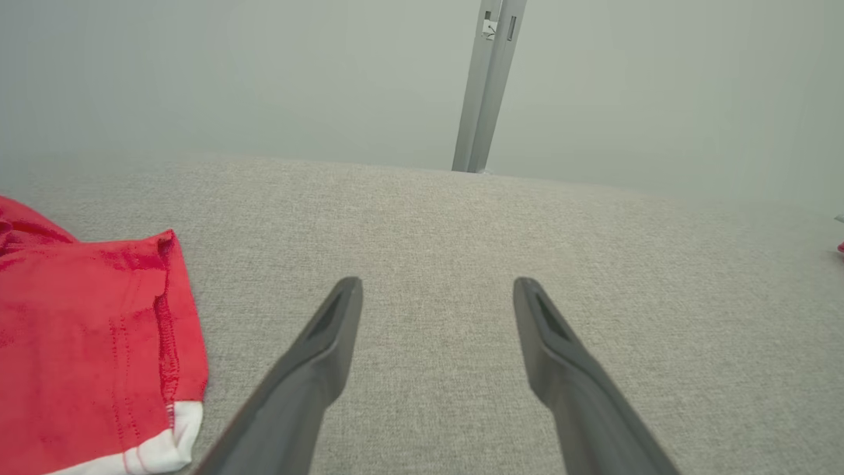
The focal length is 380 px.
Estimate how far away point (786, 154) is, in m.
0.774
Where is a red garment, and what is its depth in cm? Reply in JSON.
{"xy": [29, 335], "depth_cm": 16.2}
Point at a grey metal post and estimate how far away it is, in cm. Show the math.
Location: (484, 85)
Endpoints: (466, 80), (505, 88)
Apparent size = sqrt((505 - 466)**2 + (88 - 80)**2) = 40 px
Real size ~ 6.9 cm
Distance = focal length * real size / apparent size = 380 * 6.9 / 40 = 65.5 cm
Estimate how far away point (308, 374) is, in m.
0.074
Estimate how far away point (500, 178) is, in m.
0.409
